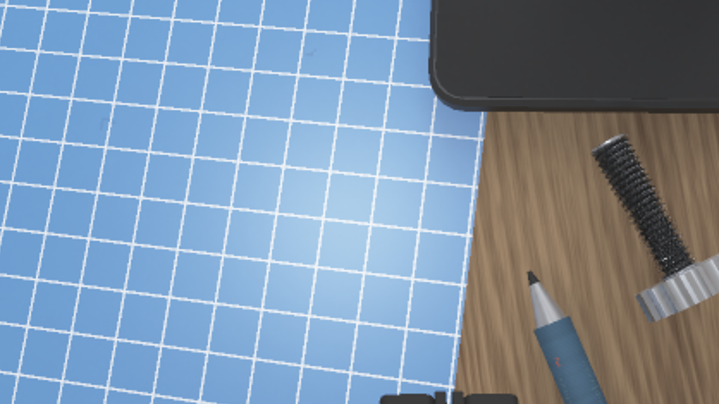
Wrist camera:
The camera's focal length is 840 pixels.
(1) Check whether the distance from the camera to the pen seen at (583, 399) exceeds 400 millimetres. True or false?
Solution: False
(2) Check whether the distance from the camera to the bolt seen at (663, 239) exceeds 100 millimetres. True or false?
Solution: True
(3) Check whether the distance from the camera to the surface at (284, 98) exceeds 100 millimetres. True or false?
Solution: True
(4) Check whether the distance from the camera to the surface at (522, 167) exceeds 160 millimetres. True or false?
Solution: True
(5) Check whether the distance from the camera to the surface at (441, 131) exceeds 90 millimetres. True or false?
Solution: True
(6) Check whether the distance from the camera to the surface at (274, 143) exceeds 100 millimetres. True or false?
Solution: True
